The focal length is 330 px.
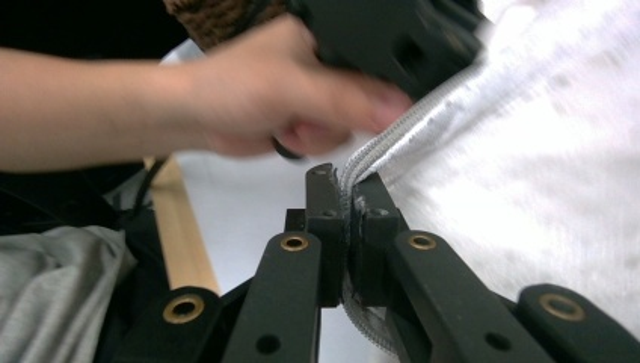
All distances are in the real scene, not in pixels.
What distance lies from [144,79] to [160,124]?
2.6 cm

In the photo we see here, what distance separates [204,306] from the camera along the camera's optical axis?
0.056 m

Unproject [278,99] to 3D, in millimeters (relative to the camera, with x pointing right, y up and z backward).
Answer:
(-18, 36, -143)

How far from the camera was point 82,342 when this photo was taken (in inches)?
9.81

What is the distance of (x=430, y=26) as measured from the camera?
3.93 inches

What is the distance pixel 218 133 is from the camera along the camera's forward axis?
17.5 centimetres

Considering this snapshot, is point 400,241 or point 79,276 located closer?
point 400,241

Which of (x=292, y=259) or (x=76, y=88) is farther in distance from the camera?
(x=76, y=88)

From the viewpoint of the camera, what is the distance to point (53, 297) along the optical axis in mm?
257

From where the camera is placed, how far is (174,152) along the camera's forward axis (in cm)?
20.9

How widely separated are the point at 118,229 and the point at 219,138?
293 millimetres

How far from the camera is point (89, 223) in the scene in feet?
1.512

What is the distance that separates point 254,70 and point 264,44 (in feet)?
0.048

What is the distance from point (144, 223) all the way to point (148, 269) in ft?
0.216

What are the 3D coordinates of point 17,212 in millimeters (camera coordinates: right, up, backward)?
(-1041, -108, -1124)

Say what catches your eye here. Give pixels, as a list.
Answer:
- garment (400, 139)

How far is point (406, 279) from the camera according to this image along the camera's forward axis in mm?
63

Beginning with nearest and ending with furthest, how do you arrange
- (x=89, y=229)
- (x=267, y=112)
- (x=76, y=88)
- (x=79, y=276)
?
1. (x=267, y=112)
2. (x=76, y=88)
3. (x=79, y=276)
4. (x=89, y=229)
